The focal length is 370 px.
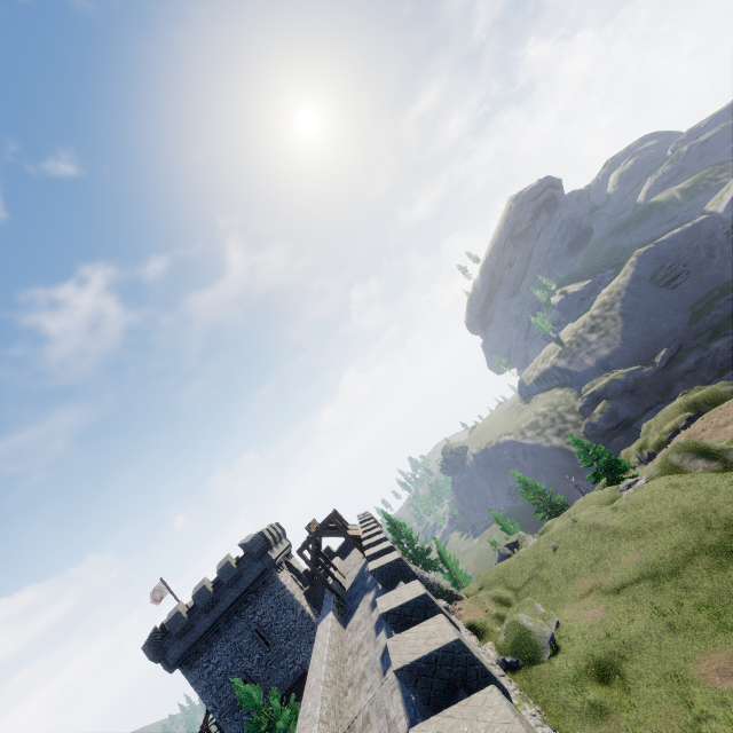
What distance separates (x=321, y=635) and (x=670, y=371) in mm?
90127

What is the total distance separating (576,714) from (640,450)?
43.1 m

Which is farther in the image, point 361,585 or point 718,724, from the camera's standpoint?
point 361,585

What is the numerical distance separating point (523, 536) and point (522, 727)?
4657 centimetres

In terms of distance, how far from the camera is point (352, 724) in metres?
10.8

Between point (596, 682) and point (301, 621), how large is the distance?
21504 mm

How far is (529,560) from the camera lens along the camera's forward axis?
34656 millimetres

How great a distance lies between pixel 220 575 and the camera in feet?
101

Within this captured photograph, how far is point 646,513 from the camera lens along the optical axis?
27281 mm

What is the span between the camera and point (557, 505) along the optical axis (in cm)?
4669

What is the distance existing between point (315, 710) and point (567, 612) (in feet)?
72.8

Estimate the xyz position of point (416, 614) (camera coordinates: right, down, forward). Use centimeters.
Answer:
(128, 638, 943)

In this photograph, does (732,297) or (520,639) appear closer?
(520,639)

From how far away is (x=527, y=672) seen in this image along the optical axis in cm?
2203

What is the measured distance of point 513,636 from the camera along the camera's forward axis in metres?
24.1

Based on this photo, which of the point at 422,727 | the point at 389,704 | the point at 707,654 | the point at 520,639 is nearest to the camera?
the point at 422,727

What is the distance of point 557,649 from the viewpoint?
22078 mm

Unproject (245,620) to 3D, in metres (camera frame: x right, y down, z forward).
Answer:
(-10.09, 21.19, 30.61)

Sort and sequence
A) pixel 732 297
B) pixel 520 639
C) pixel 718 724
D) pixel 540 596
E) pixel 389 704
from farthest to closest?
pixel 732 297 → pixel 540 596 → pixel 520 639 → pixel 718 724 → pixel 389 704

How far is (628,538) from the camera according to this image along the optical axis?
2667 centimetres

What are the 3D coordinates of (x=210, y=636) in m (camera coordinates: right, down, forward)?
(-12.86, 22.19, 30.16)

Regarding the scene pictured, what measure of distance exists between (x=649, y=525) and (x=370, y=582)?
67.3 feet
